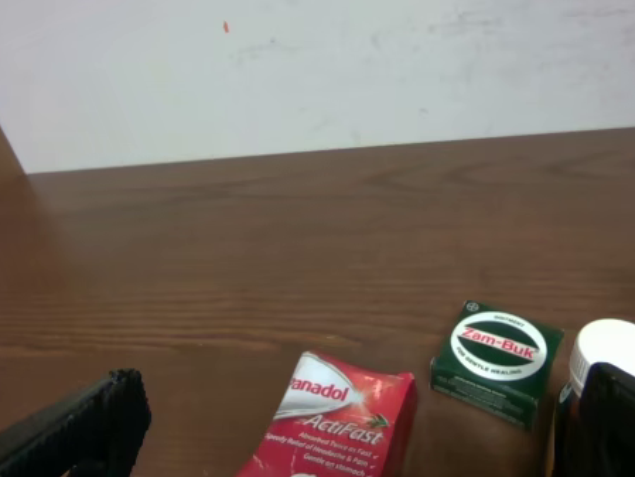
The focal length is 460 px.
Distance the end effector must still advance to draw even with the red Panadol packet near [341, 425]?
3.7 inches.
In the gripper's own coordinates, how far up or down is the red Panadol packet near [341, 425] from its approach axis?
The gripper should go 4.7 inches down.
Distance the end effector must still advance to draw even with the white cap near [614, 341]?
2.3 inches.
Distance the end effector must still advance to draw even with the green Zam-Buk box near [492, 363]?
5.3 inches.
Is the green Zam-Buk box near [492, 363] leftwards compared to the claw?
No
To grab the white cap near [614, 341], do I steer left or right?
That's right.
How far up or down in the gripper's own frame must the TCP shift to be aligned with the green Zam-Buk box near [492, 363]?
It's 4.6 inches down in the gripper's frame.
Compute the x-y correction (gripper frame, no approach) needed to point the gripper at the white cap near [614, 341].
It's 3.8 inches right and 1.5 inches down in the gripper's frame.
